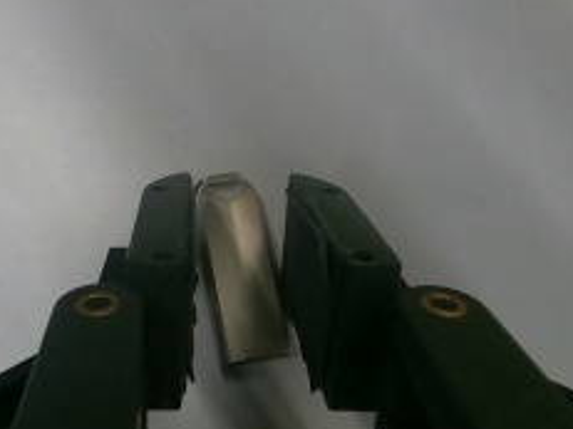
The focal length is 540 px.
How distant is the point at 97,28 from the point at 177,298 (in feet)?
0.28

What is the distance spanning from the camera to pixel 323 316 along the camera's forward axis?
0.259 feet

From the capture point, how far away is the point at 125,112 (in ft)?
0.39

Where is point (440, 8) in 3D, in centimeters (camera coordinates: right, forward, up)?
(3.8, 14.4, 5.2)

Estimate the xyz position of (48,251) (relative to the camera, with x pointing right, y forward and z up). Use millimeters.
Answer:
(-48, 104, -8)

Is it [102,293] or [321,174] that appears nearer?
[102,293]

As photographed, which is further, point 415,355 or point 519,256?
point 519,256

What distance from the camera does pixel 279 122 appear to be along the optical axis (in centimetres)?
12.4

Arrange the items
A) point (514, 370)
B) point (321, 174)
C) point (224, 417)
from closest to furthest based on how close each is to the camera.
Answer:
point (514, 370) < point (224, 417) < point (321, 174)

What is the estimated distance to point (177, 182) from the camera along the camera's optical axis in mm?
96

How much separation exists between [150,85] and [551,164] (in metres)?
0.09

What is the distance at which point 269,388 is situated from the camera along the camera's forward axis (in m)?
0.10

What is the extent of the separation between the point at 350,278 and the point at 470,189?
2.45 inches

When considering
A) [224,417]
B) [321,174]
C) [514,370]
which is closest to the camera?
[514,370]

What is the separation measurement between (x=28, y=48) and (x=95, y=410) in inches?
4.04

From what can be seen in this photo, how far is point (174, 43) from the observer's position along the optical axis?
127 mm

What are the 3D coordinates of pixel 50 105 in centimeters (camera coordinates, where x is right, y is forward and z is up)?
(-5.4, 11.6, 2.5)

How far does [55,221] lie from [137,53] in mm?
46

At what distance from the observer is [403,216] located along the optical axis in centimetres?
12.0

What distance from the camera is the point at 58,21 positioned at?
0.12m

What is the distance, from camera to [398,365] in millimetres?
72
